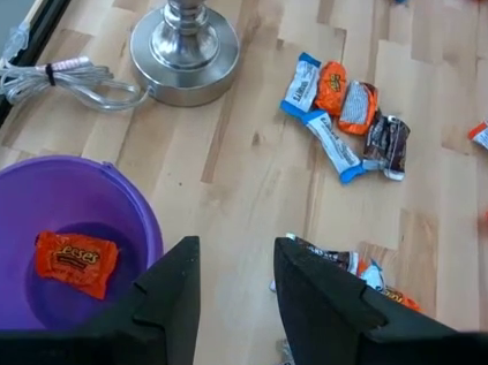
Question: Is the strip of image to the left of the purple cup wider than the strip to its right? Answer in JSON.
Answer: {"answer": "no"}

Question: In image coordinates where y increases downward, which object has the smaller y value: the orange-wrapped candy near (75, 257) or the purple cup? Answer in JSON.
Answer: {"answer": "the purple cup"}

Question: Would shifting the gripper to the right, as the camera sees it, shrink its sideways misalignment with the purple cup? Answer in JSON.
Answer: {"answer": "no"}

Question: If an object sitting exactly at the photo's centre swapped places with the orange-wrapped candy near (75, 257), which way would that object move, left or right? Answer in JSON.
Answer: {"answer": "left"}

